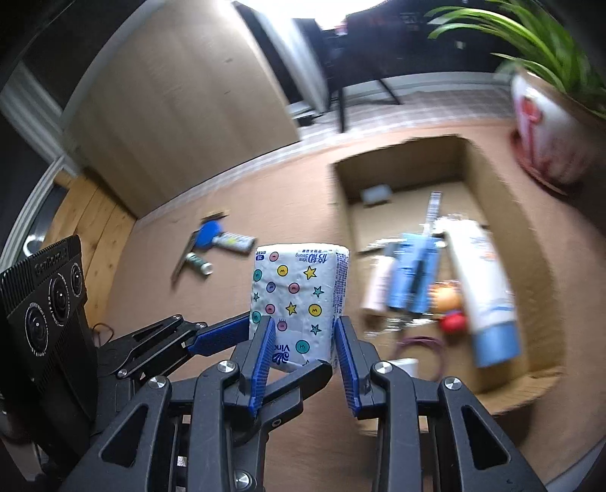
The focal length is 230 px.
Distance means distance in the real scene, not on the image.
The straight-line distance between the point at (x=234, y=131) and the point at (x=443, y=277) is 17.1 inches.
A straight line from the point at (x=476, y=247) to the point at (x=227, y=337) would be 8.5 inches long.
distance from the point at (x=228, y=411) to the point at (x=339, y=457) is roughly 6.8 inches
